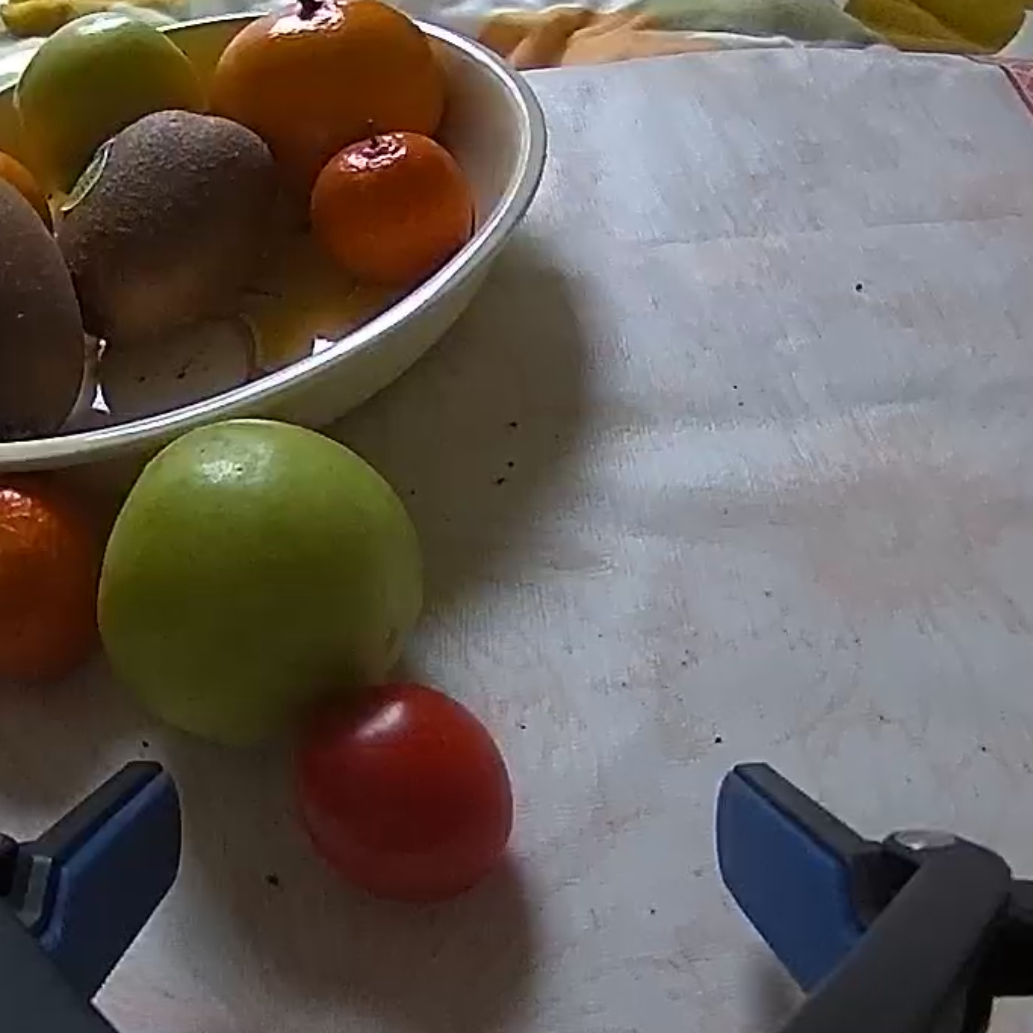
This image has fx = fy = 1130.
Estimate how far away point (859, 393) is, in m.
0.236
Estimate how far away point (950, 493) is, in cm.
21.4
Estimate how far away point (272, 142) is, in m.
0.273
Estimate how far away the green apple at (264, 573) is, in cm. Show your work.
Physical span ≈ 5.2 cm
Edge pixels: (188, 731), (329, 439)
Span in pixels = √((329 − 188)² + (731 − 439)²) = 324 px
Distance = focal length × physical span ÷ span in pixels = 1130 × 5.2 ÷ 324 = 18.1 cm
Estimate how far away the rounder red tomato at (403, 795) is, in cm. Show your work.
Physical span ≈ 3.4 cm
Edge pixels: (368, 690), (439, 901)
Span in pixels = √((439 − 368)² + (901 − 690)²) = 223 px
Distance = focal length × physical span ÷ span in pixels = 1130 × 3.4 ÷ 223 = 17.2 cm
